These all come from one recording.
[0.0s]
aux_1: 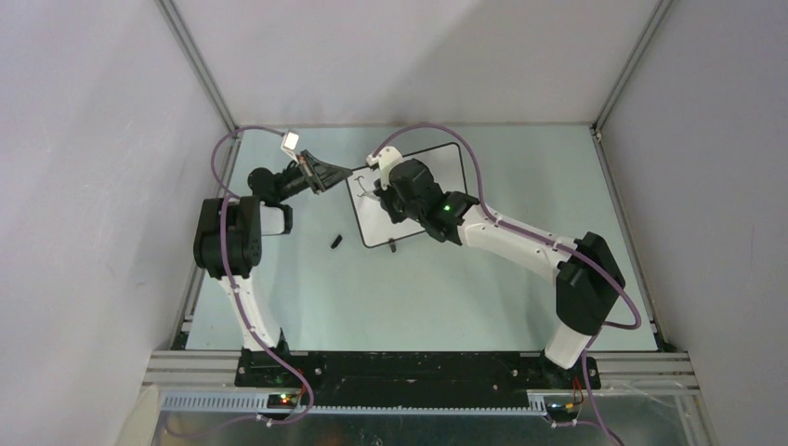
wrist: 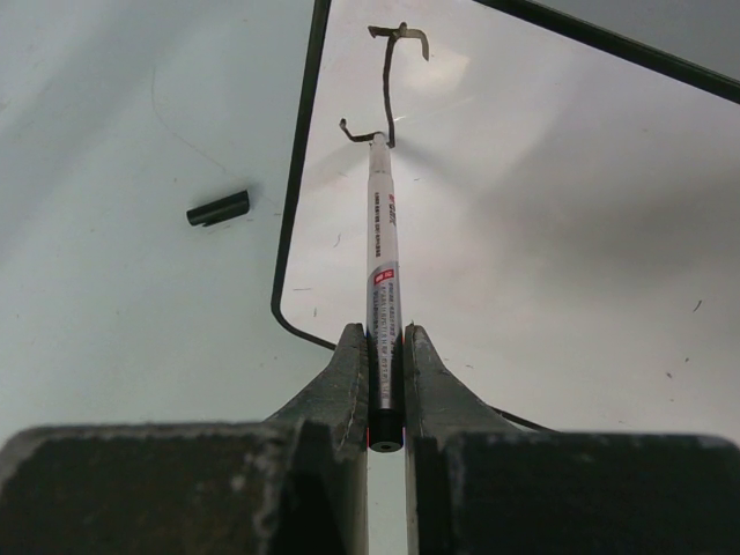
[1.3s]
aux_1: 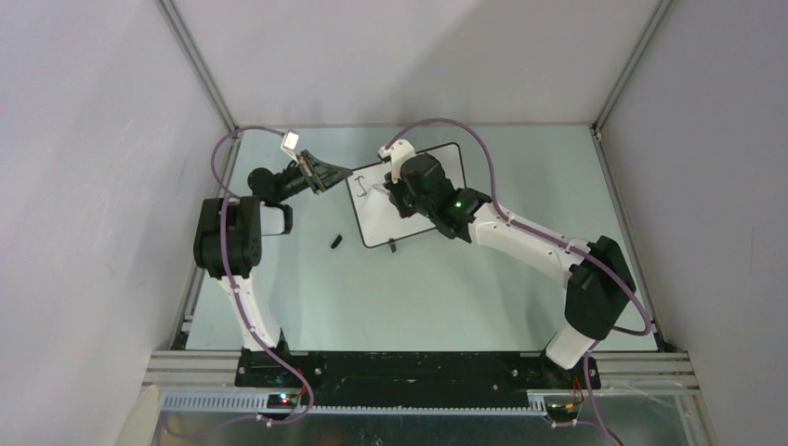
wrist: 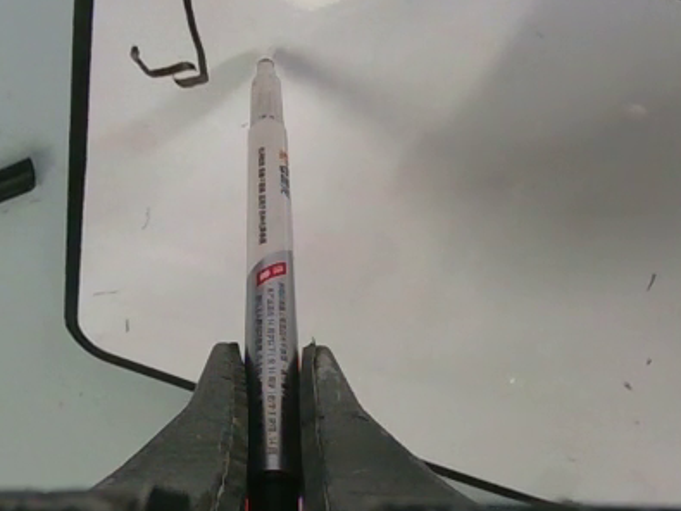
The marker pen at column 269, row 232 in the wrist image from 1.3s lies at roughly 16.0 centimetres from the camera.
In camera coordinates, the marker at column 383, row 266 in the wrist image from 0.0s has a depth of 15.5 centimetres.
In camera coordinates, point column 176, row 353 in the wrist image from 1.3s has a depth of 30.3 centimetres.
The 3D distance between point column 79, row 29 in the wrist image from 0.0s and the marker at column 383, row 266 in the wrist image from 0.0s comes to 34.5 centimetres.
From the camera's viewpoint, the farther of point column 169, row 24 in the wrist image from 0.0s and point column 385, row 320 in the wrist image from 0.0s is point column 169, row 24 in the wrist image from 0.0s.
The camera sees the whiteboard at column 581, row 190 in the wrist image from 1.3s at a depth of 22.5 centimetres.
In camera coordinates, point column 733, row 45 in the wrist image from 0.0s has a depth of 35.5 centimetres.
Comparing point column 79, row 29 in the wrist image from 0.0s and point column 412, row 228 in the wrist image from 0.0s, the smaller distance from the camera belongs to point column 412, row 228 in the wrist image from 0.0s.
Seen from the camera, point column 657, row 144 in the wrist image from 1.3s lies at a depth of 21.3 centimetres.
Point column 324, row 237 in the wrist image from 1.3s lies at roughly 25.3 centimetres from the camera.
